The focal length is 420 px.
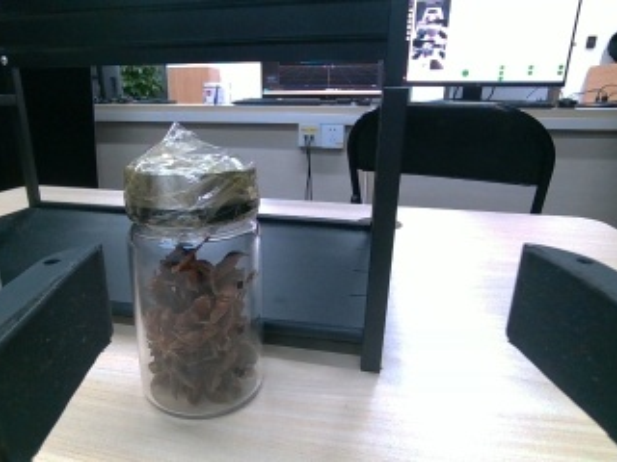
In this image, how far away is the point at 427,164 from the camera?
115.6 centimetres

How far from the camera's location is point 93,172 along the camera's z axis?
65.62 inches

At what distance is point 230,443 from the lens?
0.644ft

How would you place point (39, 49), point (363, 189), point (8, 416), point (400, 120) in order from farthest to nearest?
point (363, 189), point (39, 49), point (400, 120), point (8, 416)

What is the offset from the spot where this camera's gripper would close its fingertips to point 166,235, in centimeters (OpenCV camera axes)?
(-6.3, -0.5, 7.4)

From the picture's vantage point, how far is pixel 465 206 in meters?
1.76

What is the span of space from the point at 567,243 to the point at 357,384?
1.229ft

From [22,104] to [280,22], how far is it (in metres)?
0.38

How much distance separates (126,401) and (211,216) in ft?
0.39

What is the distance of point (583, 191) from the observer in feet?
5.55

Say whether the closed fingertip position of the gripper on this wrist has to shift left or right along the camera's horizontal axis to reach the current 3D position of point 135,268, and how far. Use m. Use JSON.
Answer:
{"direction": "left", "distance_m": 0.083}

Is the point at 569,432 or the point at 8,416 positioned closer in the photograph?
the point at 8,416

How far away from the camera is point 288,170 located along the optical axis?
6.022 ft

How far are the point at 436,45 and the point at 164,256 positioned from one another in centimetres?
204.3

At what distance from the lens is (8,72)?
50.5cm

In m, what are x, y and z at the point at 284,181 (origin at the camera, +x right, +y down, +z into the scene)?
(-0.110, -0.216, 1.848)

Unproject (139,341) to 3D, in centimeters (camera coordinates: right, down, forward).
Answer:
(-8.9, 5.8, 21.3)

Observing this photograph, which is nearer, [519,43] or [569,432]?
[569,432]

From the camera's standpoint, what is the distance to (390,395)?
0.24 metres

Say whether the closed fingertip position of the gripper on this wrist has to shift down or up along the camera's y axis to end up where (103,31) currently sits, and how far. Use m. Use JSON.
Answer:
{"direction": "up", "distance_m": 0.224}

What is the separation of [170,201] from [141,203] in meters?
0.01

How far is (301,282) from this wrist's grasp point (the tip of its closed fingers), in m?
0.23

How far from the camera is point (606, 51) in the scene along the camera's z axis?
11.898 feet

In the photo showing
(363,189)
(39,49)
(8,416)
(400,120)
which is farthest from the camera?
(363,189)

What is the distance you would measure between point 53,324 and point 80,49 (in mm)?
494

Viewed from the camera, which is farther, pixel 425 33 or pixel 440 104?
pixel 425 33

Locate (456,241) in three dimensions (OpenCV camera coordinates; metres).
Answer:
(0.167, 0.012, 0.496)
